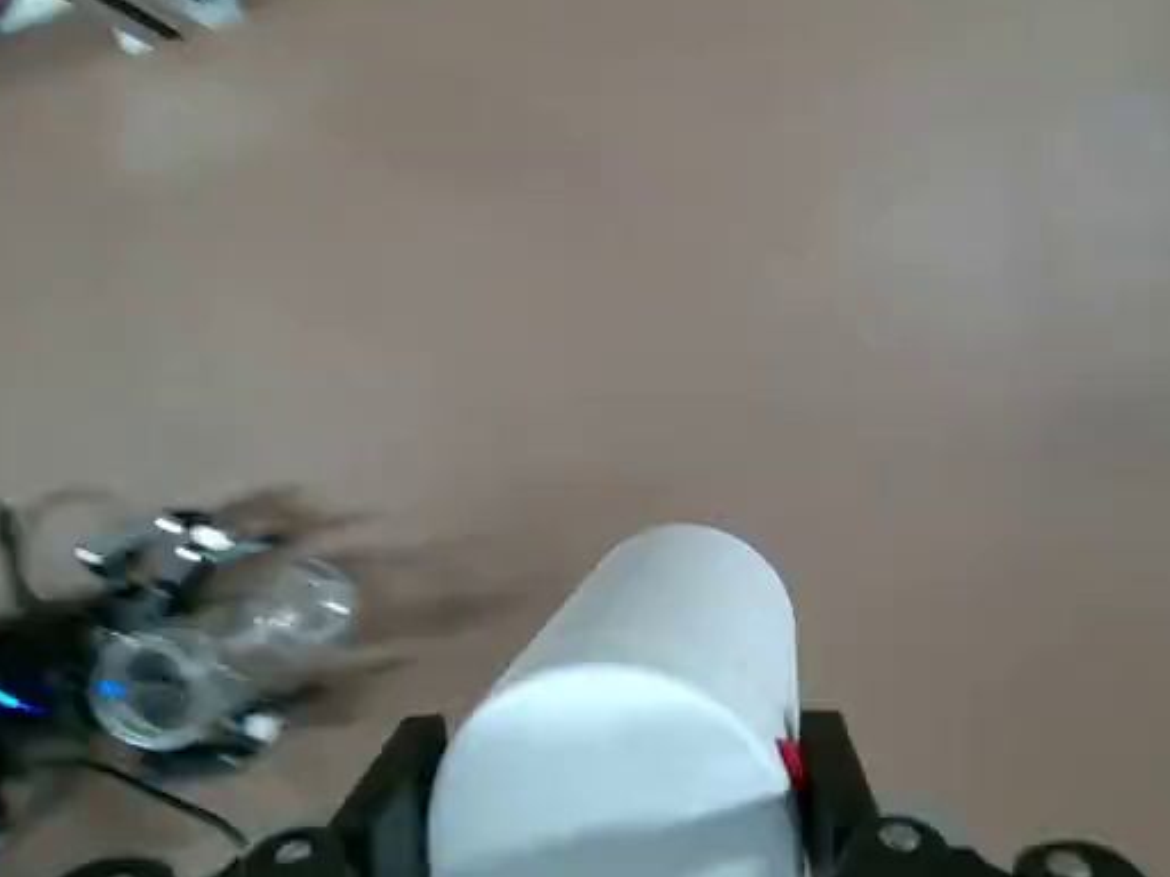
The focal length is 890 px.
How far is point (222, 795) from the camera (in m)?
0.561
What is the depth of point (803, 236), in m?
0.511
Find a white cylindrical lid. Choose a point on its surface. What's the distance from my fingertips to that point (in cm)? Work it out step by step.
Where the fingertips would meet: pixel (628, 738), depth ≈ 15.6 cm
White cylindrical lid: pixel (615, 823), depth ≈ 12.7 cm
Ahead = object depth − fingertip depth = 12.7 − 15.6 = -2.9 cm
Right of the fingertips ≈ 0.0 cm
Down from the fingertips ≈ 0.2 cm
Total distance = √(ahead² + right² + down²) = √((-2.9)² + 0.0² + 0.2²) = 2.9 cm
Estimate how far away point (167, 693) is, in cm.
48.5
